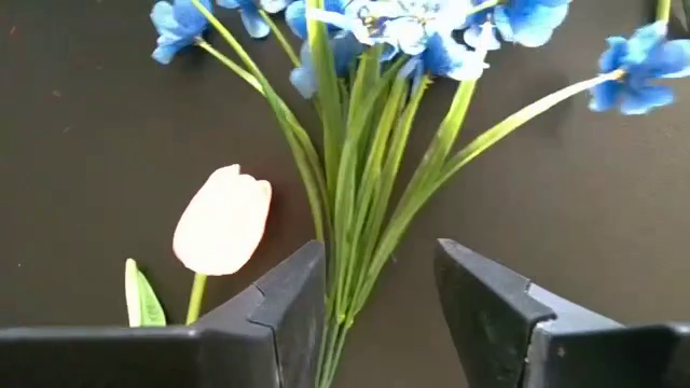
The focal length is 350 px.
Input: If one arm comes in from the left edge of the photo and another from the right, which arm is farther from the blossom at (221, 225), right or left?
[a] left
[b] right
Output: b
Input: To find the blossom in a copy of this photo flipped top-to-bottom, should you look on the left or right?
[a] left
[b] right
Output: a
